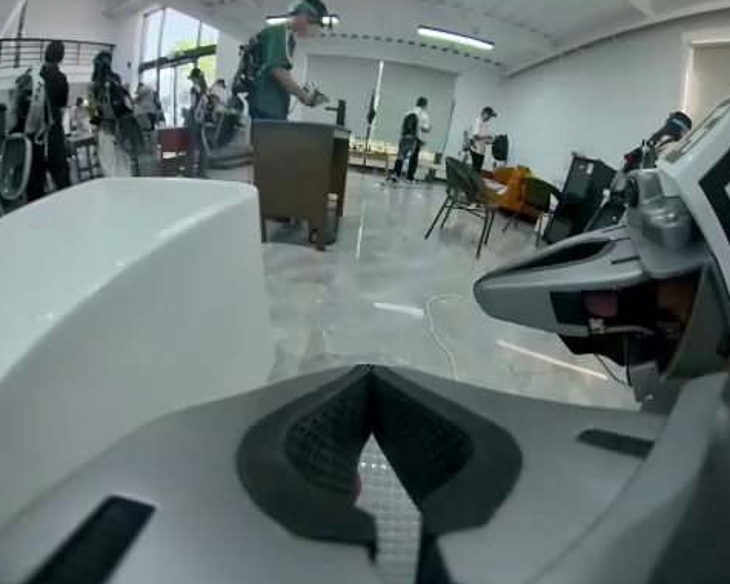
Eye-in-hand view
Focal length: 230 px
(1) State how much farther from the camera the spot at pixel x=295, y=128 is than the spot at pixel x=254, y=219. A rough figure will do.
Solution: around 53 cm
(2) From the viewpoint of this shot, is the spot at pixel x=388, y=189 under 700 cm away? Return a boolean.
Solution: true
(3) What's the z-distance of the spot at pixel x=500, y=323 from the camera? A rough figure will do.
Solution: around 109 cm
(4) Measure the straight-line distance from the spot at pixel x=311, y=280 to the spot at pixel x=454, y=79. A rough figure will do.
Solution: around 460 cm
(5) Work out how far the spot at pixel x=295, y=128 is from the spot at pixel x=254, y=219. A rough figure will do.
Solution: around 88 cm
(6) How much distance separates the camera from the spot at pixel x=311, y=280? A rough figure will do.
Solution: around 120 cm
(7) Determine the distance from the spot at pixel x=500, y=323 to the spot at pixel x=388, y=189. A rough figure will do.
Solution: around 273 cm
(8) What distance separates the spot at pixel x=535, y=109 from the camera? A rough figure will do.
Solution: around 249 cm
